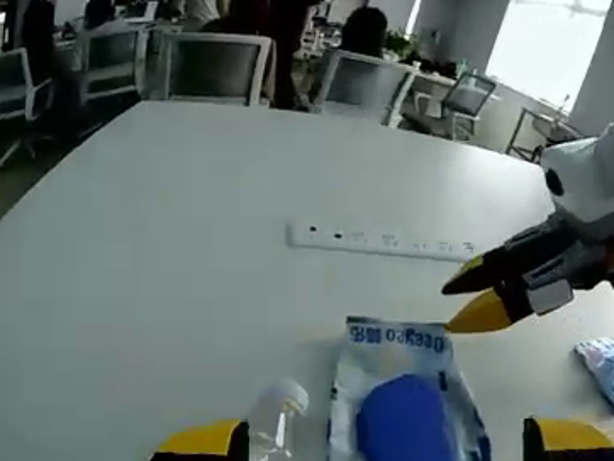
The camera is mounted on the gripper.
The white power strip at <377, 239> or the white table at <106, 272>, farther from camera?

Probably the white power strip.

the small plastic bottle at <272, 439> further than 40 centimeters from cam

no

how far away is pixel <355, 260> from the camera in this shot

About 42.4 centimeters.

